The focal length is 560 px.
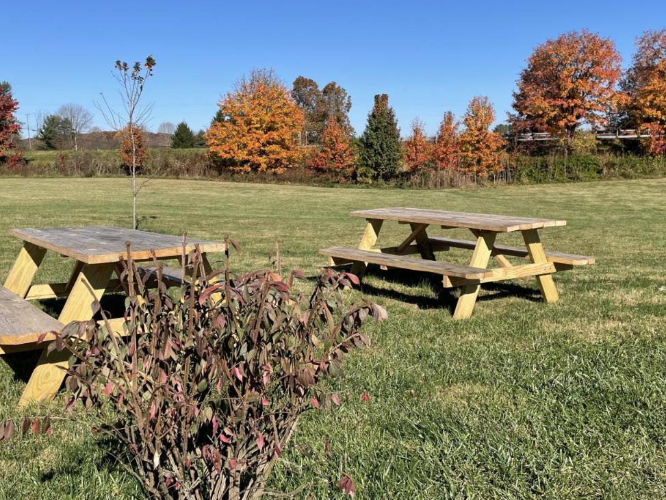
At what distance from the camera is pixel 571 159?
35.7m

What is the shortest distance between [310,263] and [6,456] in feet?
18.8

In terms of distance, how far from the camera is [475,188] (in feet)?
104

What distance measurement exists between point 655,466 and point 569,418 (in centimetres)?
49

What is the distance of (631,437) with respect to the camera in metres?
2.83

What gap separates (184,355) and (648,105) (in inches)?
1763

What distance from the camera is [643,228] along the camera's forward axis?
44.2ft

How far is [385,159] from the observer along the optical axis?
3561 cm

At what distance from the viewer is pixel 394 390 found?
135 inches

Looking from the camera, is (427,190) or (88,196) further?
(427,190)

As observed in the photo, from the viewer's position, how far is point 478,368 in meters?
3.82

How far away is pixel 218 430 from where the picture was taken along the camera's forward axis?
2.02 metres

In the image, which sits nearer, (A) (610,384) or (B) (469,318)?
(A) (610,384)

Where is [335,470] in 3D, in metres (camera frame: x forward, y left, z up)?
(2.53, -0.01, -0.97)

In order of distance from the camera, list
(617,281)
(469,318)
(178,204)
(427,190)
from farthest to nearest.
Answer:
(427,190), (178,204), (617,281), (469,318)

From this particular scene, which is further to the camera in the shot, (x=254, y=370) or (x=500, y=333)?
(x=500, y=333)

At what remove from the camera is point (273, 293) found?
167 cm

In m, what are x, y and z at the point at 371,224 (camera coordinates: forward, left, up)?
(6.99, -0.47, 0.32)

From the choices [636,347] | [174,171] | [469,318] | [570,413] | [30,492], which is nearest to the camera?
[30,492]

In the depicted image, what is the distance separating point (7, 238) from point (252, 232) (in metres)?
4.73

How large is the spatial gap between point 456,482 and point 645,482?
783 mm

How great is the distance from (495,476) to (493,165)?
3593 centimetres

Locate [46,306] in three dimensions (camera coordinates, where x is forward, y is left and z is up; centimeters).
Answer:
(562, 292, -57)
